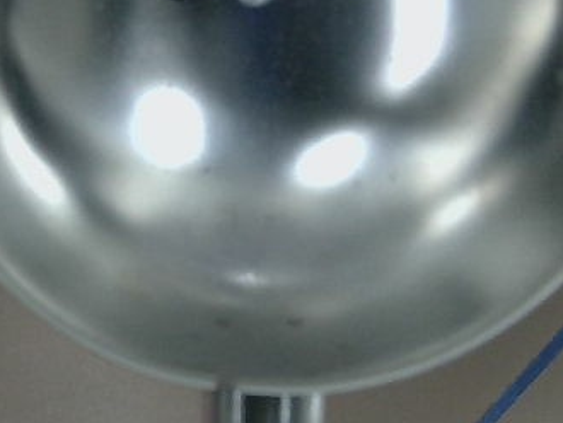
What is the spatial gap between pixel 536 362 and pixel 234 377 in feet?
1.15

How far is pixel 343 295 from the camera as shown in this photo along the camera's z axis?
0.364ft

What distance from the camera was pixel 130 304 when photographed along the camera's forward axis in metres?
0.10

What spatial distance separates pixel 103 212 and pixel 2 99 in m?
0.02

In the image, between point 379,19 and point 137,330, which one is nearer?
point 137,330

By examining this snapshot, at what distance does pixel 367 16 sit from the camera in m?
0.12

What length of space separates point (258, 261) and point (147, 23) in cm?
4.0

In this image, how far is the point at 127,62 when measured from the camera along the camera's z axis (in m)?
0.12

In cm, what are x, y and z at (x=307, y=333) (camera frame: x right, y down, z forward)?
(0.3, 1.6, 10.4)

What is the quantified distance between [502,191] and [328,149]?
0.082 ft

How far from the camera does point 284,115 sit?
122 mm

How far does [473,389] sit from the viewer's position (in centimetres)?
42.0

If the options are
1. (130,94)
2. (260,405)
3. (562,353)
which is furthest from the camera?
(562,353)

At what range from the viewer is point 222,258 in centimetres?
11.0

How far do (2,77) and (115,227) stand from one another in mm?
26

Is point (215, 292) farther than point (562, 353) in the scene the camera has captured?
No

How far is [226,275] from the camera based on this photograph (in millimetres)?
109

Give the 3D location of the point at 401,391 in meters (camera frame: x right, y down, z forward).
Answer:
(0.062, 0.093, 0.413)

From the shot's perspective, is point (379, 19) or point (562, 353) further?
point (562, 353)

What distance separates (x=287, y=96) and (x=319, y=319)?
3.6 centimetres

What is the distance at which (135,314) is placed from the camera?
0.333ft

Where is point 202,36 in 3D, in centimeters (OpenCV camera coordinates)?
(-1.2, -2.7, 12.4)

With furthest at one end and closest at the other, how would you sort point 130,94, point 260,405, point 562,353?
point 562,353
point 130,94
point 260,405
